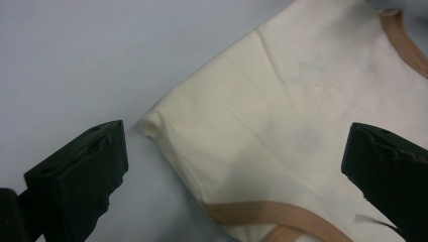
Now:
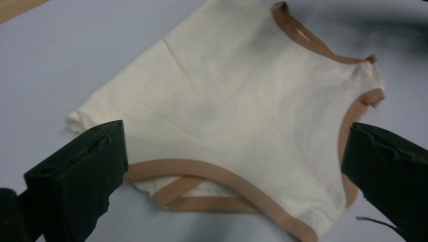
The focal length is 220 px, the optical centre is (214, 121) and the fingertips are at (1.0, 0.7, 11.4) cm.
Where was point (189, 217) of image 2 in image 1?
out of view
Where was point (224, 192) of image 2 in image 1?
out of view
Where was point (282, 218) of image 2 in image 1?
out of view
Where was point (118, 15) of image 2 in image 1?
out of view
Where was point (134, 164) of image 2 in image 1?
[227, 204]
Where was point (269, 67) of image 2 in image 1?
[377, 91]
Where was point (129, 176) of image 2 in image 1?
[221, 219]
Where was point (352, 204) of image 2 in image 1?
out of view
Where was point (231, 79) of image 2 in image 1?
[334, 99]
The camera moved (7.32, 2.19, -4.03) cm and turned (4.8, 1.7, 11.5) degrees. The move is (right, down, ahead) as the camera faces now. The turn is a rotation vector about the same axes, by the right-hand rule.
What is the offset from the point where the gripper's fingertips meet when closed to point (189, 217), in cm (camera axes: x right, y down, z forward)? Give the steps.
In image 1: out of view, so can't triangulate
Estimated depth ≈ 15.6 cm
Right of the camera = (x - centre x) * depth / focal length = (189 - 214) * 15.6 / 220 = -1.8 cm
Down from the camera = (y - centre y) * depth / focal length = (217 - 121) * 15.6 / 220 = 6.8 cm
Offset = (right, down, depth) - fingertips = (-1.8, 6.8, 15.6) - (1.0, 0.7, 11.4) = (-2.8, 6.1, 4.2) cm
Between the fingers? no
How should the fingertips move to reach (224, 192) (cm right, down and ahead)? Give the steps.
In image 1: out of view, so can't triangulate
Estimated depth ≈ 16.6 cm
Right of the camera = (x - centre x) * depth / focal length = (224 - 214) * 16.6 / 220 = 0.8 cm
Down from the camera = (y - centre y) * depth / focal length = (192 - 121) * 16.6 / 220 = 5.4 cm
Offset = (right, down, depth) - fingertips = (0.8, 5.4, 16.6) - (1.0, 0.7, 11.4) = (-0.2, 4.7, 5.2) cm
Between the fingers? no
